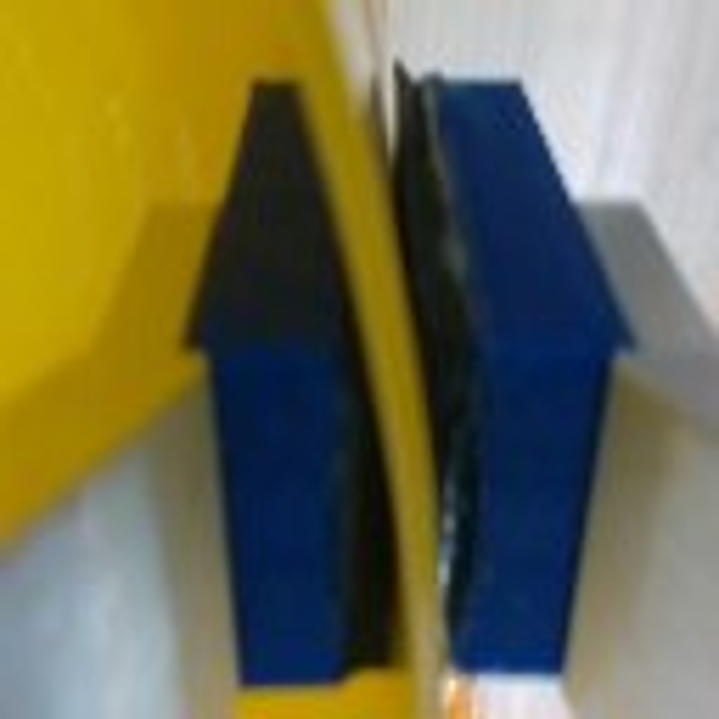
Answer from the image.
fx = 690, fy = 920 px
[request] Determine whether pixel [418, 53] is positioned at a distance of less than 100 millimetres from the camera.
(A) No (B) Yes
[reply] (A)
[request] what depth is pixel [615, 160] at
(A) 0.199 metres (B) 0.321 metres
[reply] (B)
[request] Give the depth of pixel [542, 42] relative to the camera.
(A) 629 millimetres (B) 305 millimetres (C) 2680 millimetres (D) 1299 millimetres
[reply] (B)
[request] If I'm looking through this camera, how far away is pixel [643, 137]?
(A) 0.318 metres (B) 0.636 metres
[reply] (A)
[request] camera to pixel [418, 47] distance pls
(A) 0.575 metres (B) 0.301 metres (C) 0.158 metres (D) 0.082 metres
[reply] (B)
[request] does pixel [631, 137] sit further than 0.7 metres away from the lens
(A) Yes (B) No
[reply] (B)
